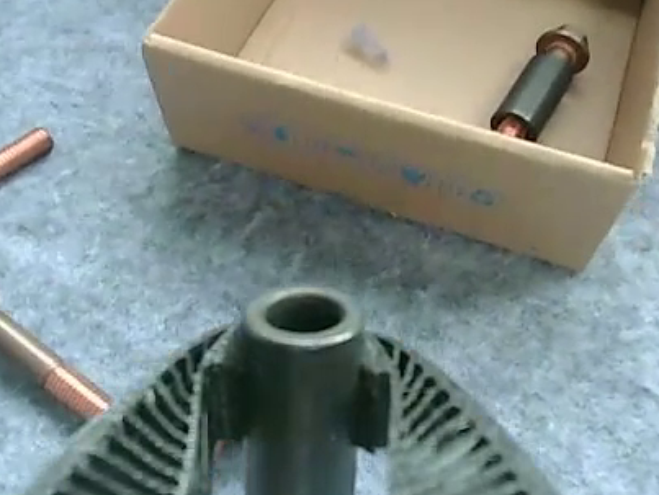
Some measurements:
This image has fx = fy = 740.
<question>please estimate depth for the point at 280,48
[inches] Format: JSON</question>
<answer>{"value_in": 11.7}</answer>
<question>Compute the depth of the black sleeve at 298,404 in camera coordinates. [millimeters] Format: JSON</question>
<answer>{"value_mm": 107}</answer>
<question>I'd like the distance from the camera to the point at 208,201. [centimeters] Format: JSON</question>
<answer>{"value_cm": 25.9}</answer>
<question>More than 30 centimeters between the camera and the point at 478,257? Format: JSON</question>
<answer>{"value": false}</answer>
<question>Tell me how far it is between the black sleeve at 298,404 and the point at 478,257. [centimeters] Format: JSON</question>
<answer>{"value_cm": 14.9}</answer>
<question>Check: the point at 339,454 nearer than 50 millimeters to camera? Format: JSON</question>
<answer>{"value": false}</answer>
